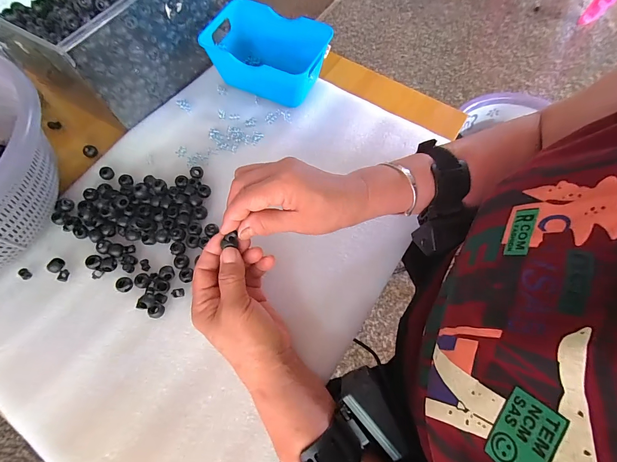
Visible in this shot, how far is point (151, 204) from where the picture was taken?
36.8 centimetres

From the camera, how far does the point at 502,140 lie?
307 mm

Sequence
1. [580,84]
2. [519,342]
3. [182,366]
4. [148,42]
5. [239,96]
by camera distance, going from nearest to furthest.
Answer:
1. [519,342]
2. [182,366]
3. [148,42]
4. [239,96]
5. [580,84]

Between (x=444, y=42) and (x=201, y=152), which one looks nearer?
(x=201, y=152)

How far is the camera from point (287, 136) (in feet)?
1.380

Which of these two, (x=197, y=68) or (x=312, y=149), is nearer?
(x=312, y=149)

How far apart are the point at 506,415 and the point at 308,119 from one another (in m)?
0.383

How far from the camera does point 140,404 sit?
0.286 metres

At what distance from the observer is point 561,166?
0.629ft

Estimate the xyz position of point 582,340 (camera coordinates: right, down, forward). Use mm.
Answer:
(116, 46, 134)

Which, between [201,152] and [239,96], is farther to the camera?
[239,96]

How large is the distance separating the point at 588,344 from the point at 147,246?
367mm

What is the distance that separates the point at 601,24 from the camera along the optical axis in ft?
4.222

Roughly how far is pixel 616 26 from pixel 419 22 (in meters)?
0.782

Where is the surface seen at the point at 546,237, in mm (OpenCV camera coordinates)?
(131, 4, 175)

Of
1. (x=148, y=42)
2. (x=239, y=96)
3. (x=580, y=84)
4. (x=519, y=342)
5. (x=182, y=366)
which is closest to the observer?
(x=519, y=342)

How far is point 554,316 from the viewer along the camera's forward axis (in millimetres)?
154

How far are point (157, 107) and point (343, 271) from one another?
1.117 feet

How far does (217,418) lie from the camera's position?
0.287 metres

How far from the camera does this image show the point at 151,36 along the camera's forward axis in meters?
0.385

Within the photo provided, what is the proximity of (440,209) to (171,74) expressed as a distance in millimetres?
389

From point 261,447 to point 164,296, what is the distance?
0.560 feet

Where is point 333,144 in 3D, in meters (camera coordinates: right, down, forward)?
(0.033, -0.115, 0.422)
